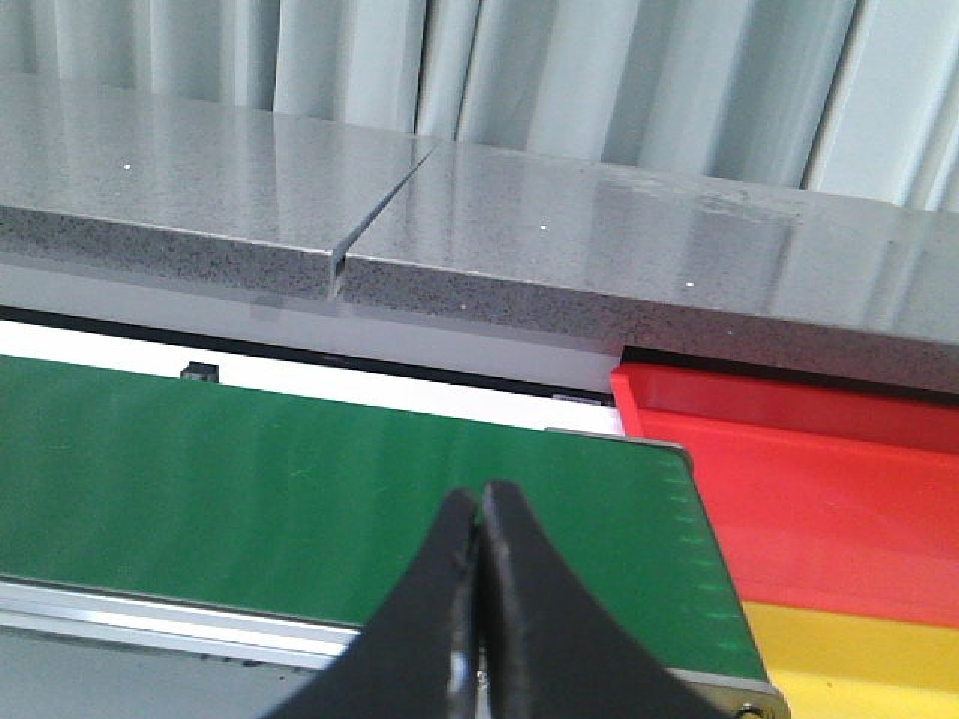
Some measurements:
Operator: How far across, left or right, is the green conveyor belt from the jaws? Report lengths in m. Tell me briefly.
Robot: It comes to 0.140 m to the left.
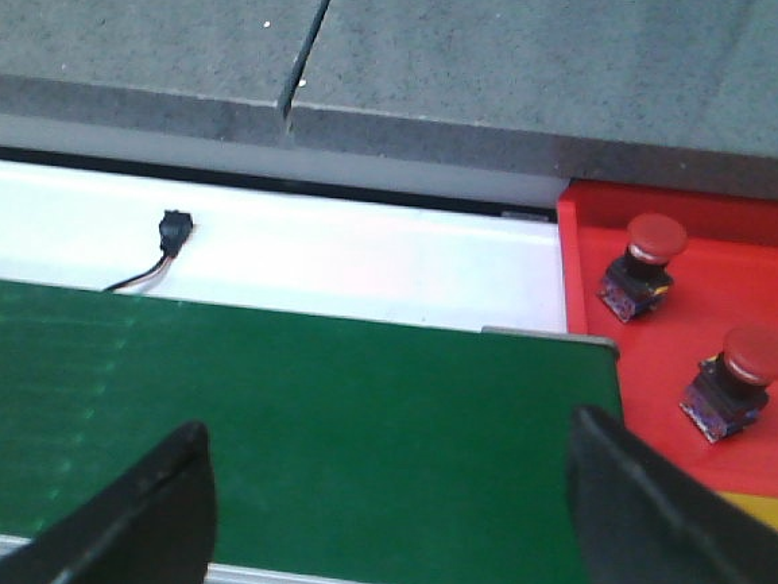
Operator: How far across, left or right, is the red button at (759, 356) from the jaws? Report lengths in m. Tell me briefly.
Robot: It comes to 0.206 m to the right.
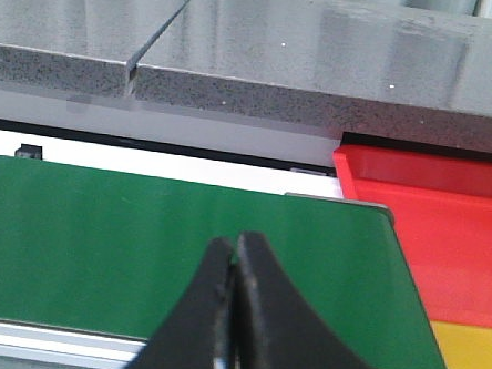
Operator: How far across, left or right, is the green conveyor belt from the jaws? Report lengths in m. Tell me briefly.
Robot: It comes to 0.118 m to the left.
